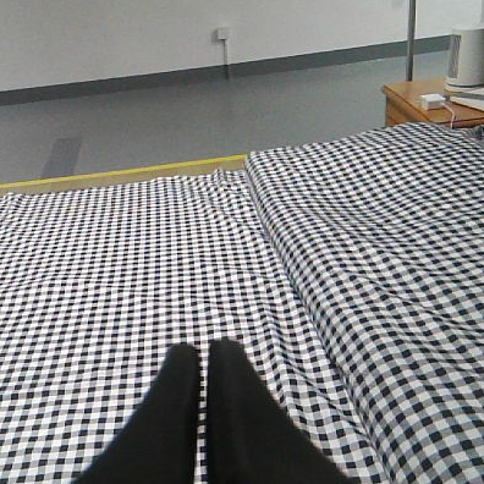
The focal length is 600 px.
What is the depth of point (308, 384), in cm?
76.3
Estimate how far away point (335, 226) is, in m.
1.022
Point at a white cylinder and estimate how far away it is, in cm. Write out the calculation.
Position in the image: (468, 66)
Opposite edges: (468, 26), (468, 87)
Span in pixels = 87 − 26 = 61 px
Real span ≈ 17.9 cm
Distance = focal length × real span ÷ span in pixels = 600 × 17.9 ÷ 61 = 176.1 cm
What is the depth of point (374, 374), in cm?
68.6
